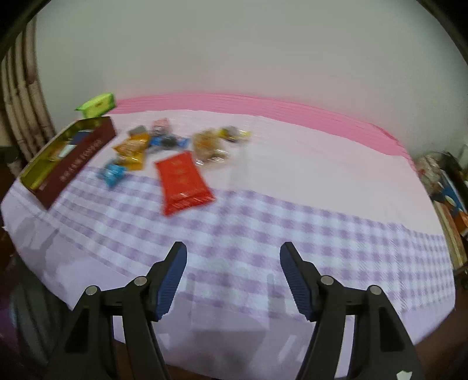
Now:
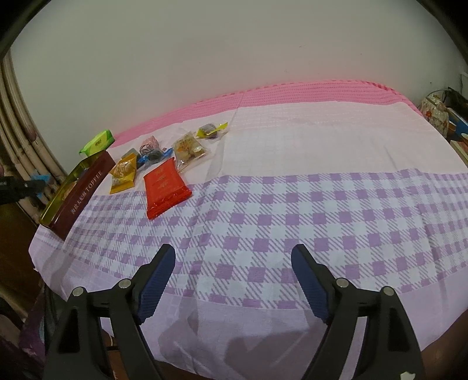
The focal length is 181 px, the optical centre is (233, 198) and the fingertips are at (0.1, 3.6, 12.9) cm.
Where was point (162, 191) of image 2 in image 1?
[181, 188]
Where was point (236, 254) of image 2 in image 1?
[261, 271]
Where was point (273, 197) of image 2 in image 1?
[291, 223]
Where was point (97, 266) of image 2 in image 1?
[93, 254]
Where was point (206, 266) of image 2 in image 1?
[234, 279]
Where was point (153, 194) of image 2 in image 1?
[170, 189]
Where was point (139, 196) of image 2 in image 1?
[148, 184]
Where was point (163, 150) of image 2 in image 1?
[177, 137]
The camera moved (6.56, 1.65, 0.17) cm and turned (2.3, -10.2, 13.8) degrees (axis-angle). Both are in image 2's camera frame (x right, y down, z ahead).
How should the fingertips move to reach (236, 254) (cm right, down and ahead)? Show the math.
Match in image 1: (261, 271)
Lens distortion: small
Without the rotation = (261, 271) rotated by (-2.3, 10.2, -13.8) degrees = (315, 270)
Shift in x = 315 - 236 = 79 px
Pixels from centre = 315 - 233 = 82 px
Depth = (focal length * move right - pixels from centre * move ahead) / shift = (181 * 6.56 - 82 * 0.17) / 79 = (1187.36 - 13.94) / 79 = 1173.42 / 79 = 14.9 cm
Right of the camera ≈ 0.3 cm
Down from the camera ≈ 4.8 cm
From the fingertips = (right, down, depth) - fingertips = (0.3, 4.8, 14.9) - (0.1, 3.6, 12.9) = (0.2, 1.2, 2.0) cm
Between the fingers? no
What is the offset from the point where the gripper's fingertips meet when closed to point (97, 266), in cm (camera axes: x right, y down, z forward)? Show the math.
Match in image 1: (93, 254)
Lens distortion: too large to triangulate
Depth ≈ 17.1 cm
Right of the camera ≈ -17.5 cm
Down from the camera ≈ 8.7 cm
From the fingertips = (right, down, depth) - fingertips = (-17.5, 8.7, 17.1) - (0.1, 3.6, 12.9) = (-17.6, 5.1, 4.2) cm
Between the fingers? no
